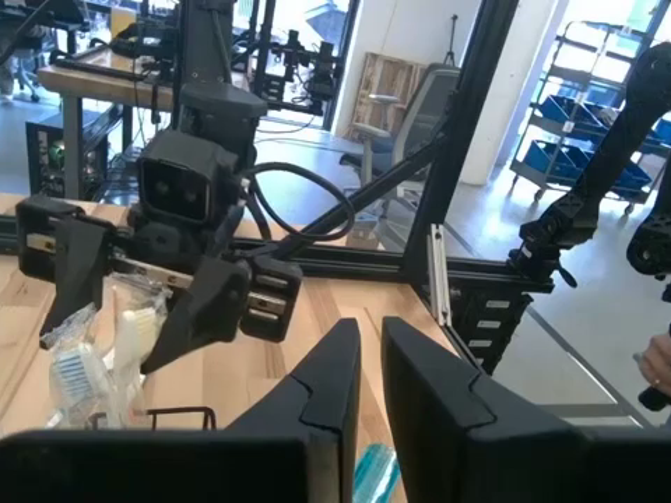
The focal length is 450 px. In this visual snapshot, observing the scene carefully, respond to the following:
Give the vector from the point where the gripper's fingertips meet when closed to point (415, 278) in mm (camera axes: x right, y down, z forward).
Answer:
(116, 23, 602)

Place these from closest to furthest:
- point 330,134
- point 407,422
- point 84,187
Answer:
point 407,422 < point 84,187 < point 330,134

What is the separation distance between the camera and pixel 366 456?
0.389m

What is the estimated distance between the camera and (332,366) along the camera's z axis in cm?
7.7

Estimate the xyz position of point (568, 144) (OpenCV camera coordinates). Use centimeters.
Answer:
(219.5, -100.8, 427.0)

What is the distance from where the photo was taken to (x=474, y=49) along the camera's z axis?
0.584 m

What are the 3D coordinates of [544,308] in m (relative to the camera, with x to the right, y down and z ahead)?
(1.211, 0.329, 2.621)

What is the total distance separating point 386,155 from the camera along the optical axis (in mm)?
2487

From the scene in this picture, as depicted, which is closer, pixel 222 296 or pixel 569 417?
pixel 222 296

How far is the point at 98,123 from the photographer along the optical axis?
222.1 centimetres

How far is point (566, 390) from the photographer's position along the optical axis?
195.2cm

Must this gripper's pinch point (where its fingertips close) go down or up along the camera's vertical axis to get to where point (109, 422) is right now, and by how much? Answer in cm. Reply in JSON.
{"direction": "down", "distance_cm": 5.8}

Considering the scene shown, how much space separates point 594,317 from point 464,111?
251.8cm

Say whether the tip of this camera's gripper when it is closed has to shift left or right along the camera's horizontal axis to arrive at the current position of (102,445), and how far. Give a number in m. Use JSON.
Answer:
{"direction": "left", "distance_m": 0.027}

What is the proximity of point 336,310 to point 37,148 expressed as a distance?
212.9cm

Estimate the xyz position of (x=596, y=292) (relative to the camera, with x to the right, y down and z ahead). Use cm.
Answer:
(173.7, 27.5, 300.7)

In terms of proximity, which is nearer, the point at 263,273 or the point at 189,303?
the point at 189,303

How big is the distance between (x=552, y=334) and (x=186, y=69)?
240.4 cm

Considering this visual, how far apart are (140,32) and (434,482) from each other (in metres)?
2.009

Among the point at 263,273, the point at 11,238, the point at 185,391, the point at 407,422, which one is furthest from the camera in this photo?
the point at 11,238

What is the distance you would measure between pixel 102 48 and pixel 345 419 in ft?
7.556

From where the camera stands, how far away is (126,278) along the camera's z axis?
0.292 m

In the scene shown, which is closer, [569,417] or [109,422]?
[109,422]

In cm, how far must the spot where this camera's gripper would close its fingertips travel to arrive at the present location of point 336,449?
6.2

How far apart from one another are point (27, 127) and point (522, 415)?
8.432 feet

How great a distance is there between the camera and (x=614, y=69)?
14.065 feet

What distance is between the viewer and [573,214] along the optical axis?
71.7 centimetres
